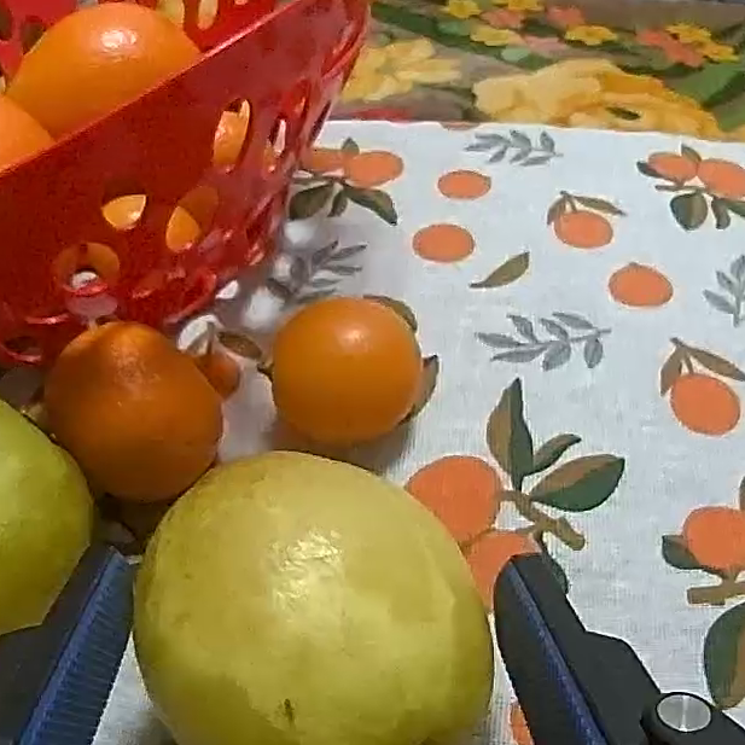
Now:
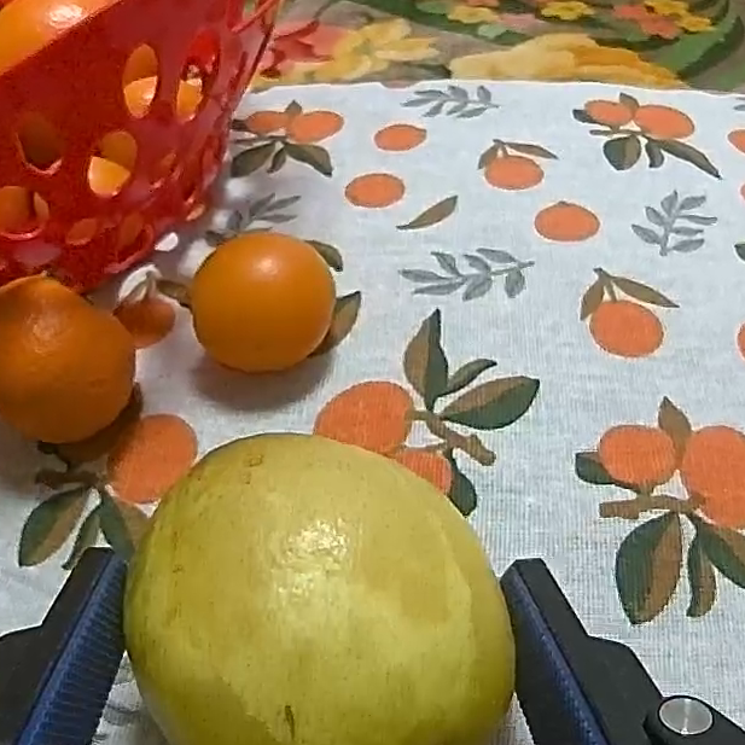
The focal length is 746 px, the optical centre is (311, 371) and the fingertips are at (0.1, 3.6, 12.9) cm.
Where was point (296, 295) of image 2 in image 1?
[384, 366]
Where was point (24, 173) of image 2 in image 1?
[99, 228]
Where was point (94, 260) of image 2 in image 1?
[156, 311]
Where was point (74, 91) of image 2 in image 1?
[160, 146]
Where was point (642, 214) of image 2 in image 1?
[713, 279]
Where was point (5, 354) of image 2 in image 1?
[94, 416]
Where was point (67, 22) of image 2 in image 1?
[129, 55]
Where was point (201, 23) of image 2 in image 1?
[292, 74]
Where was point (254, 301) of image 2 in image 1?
[340, 372]
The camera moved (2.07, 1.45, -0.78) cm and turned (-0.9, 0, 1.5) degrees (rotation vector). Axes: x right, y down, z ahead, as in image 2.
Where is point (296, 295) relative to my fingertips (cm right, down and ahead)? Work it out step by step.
Same point in image 1: (384, 366)
Lens distortion: small
Corrected for the turn = (384, 366) rotated by (0.9, 0, -1.5) degrees = (384, 352)
Parallax in x = 384 - 296 = 88 px
Pixels from centre = 384 - 311 = 73 px
Depth = (focal length * move right - pixels from centre * move ahead) / parallax = (746 * 2.07 - 73 * (-0.78)) / 88 = (1544.22 - (-56.94)) / 88 = 1601.16 / 88 = 18.2 cm
Right of the camera = (x - centre x) * depth / focal length = (296 - 311) * 18.2 / 746 = -0.4 cm
Down from the camera = (y - centre y) * depth / focal length = (295 - 371) * 18.2 / 746 = -1.9 cm
Offset = (right, down, depth) - fingertips = (-0.4, -1.9, 18.2) - (0.1, 3.6, 12.9) = (-0.5, -5.5, 5.3) cm
Is that point where the fingertips would close? no
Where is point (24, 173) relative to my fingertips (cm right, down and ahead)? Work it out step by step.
Same point in image 1: (99, 228)
Lens distortion: too large to triangulate
Estimated depth ~ 15.9 cm
Right of the camera ~ -6.6 cm
Down from the camera ~ -4.6 cm
Offset = (right, down, depth) - fingertips = (-6.6, -4.6, 15.9) - (0.1, 3.6, 12.9) = (-6.7, -8.2, 3.0) cm
Is that point where the fingertips would close? no
